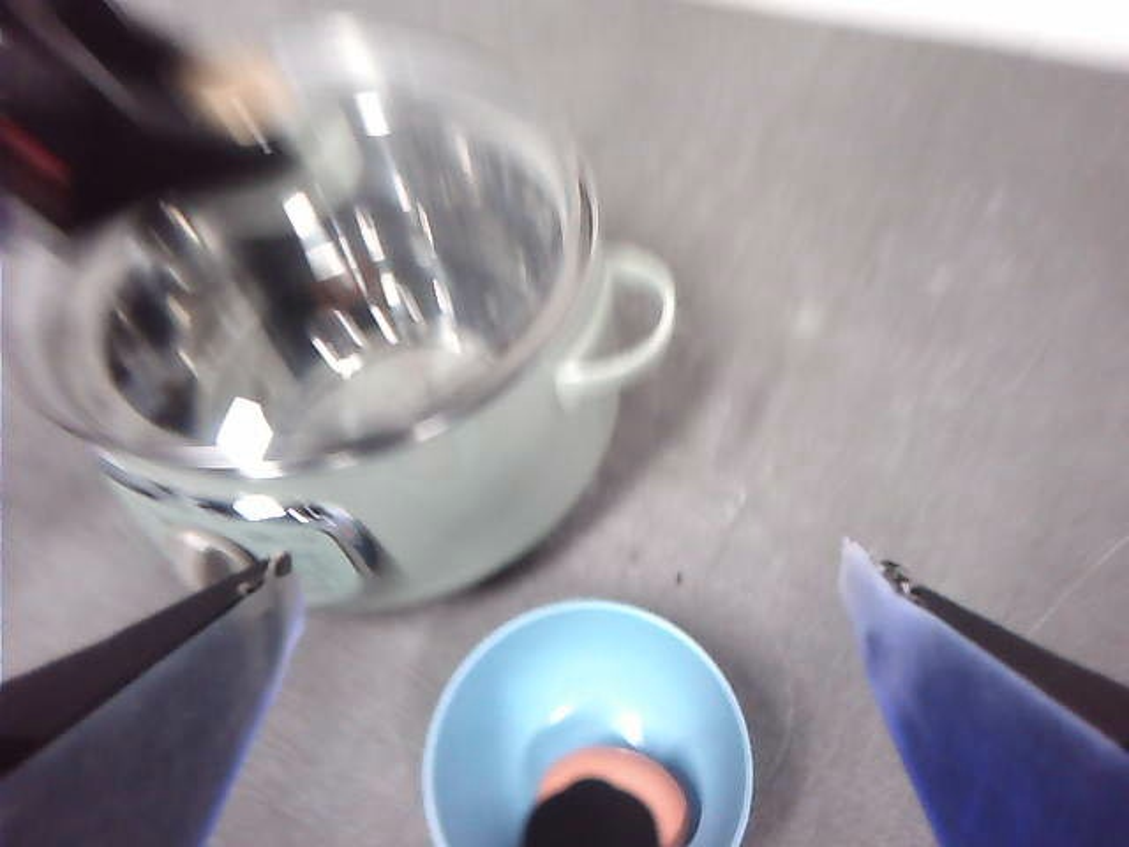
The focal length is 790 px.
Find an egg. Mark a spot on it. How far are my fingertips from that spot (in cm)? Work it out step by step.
Where the fingertips would meet: pixel (577, 574), depth ≈ 13.4 cm
Egg: pixel (620, 784), depth ≈ 30.4 cm
Forward = object depth - fingertip depth = 30.4 - 13.4 = 17.0 cm
Right of the fingertips ≈ 1.6 cm
Down from the fingertips ≈ 11.3 cm
Distance = √(forward² + right² + down²) = √(17.0² + 1.6² + 11.3²) = 20.5 cm
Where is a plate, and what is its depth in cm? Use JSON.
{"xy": [478, 706], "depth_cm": 32.2}
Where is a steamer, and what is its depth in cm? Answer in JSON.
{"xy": [478, 479], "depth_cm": 31.6}
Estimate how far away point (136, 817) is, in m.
0.087
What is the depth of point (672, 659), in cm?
32.6
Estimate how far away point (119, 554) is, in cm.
42.3
